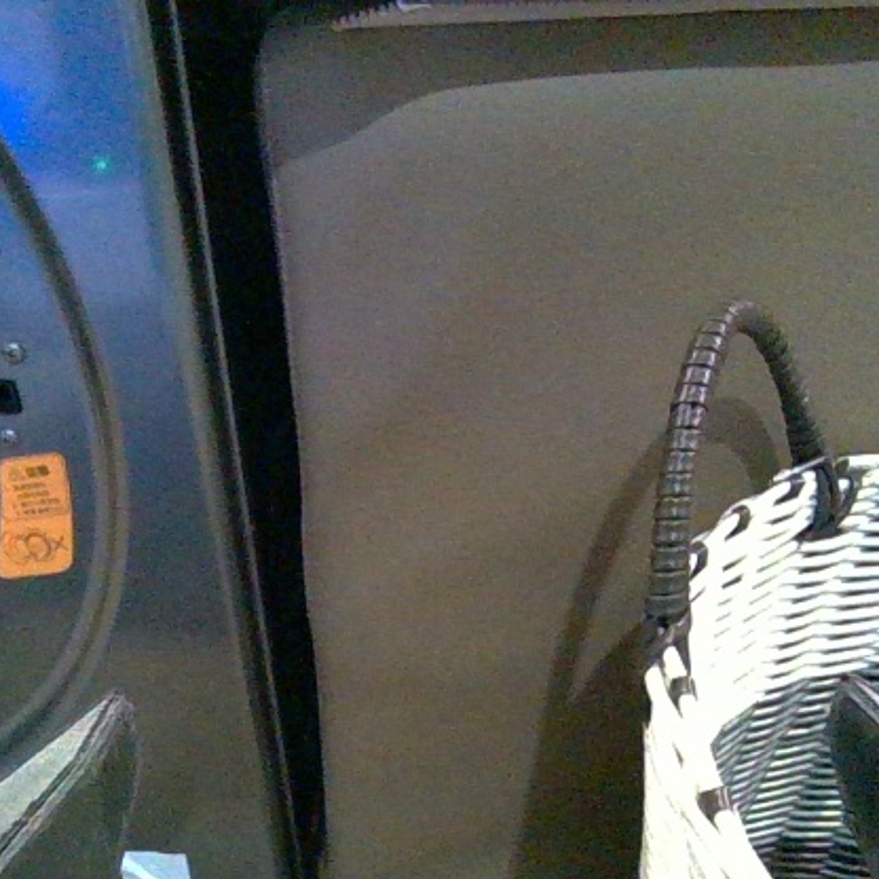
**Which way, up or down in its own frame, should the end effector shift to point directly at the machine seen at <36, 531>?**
To aim directly at the machine seen at <36, 531>, the end effector must shift, in its own frame, down.

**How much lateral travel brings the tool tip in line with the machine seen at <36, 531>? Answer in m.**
0.176 meters to the left, approximately.

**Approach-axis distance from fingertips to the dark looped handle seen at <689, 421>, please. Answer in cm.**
15.3 centimeters ahead.

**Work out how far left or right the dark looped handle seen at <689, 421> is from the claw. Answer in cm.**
My estimate is 7.9 centimeters to the right.

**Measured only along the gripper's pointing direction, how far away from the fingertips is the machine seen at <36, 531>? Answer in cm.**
Estimated 26.0 centimeters.

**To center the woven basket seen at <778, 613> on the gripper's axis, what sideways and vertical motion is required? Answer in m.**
Shift 0.164 meters to the right and 0.156 meters down.

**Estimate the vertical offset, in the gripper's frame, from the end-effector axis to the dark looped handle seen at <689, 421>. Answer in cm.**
Shift 3.0 centimeters down.

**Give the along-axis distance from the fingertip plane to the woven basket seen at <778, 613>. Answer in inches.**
About 9.0 inches along the axis.

